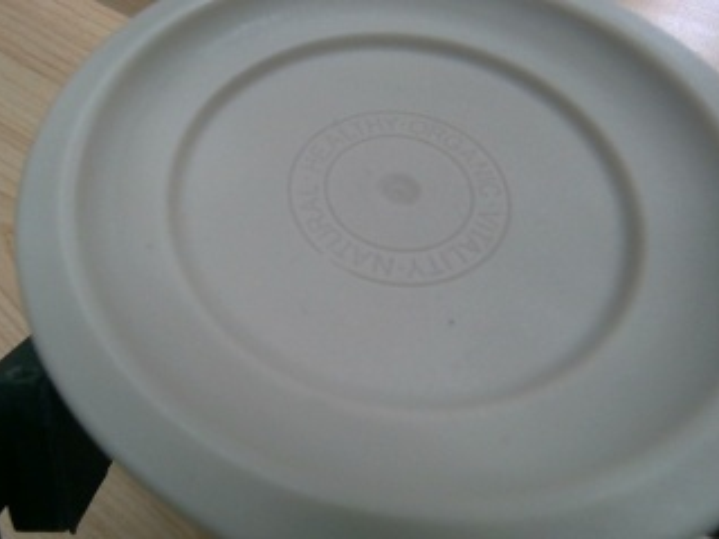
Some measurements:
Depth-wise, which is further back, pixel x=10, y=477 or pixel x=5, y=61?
pixel x=5, y=61
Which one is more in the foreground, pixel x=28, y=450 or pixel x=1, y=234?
pixel x=28, y=450
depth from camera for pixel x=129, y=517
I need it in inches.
4.3
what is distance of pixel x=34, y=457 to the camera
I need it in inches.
2.3
